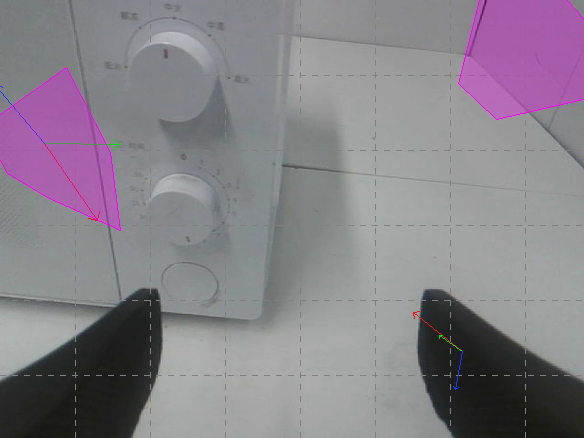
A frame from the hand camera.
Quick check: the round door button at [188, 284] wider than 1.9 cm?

Yes

